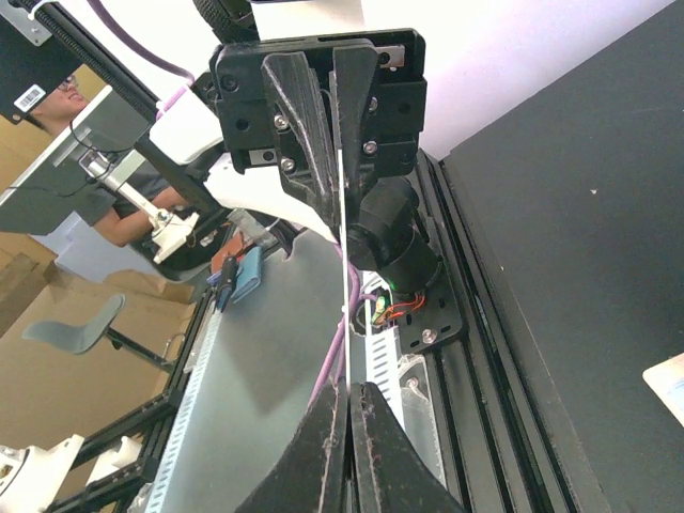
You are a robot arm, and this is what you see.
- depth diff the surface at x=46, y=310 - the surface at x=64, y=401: 56 cm
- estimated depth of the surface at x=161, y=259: 136 cm
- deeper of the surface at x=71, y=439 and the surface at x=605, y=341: the surface at x=71, y=439
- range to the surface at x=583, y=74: 54 cm
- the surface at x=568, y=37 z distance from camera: 60 cm
